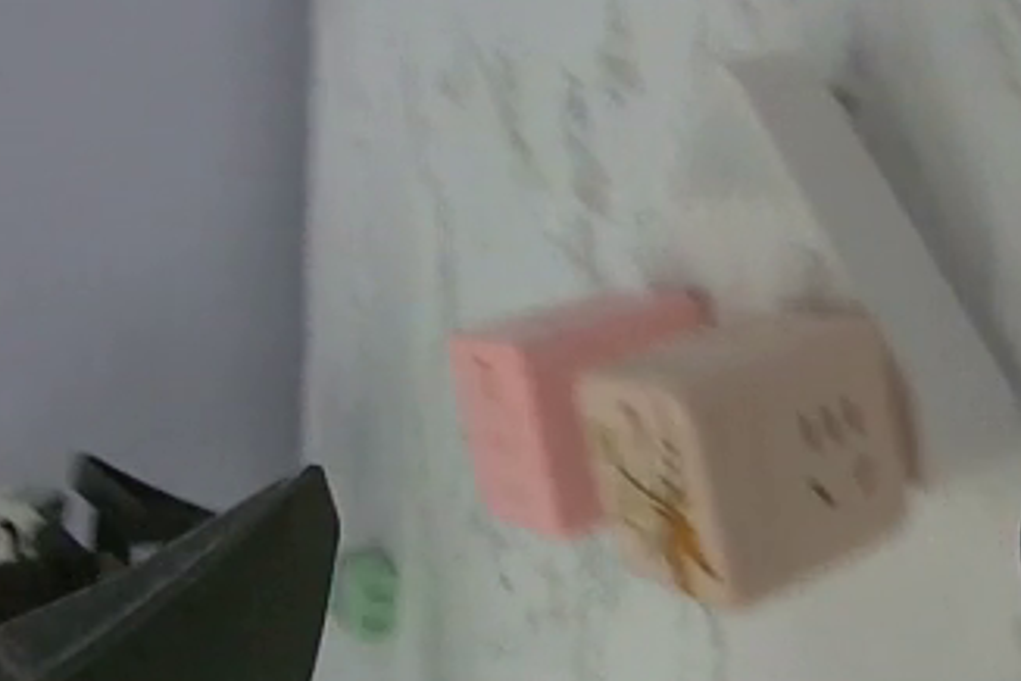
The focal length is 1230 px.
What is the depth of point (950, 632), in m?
0.337
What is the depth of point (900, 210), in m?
0.333
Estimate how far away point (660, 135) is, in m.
0.466
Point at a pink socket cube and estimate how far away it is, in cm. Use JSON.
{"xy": [516, 367], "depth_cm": 33.5}
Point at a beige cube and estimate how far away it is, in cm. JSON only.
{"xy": [744, 445], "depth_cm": 27.3}
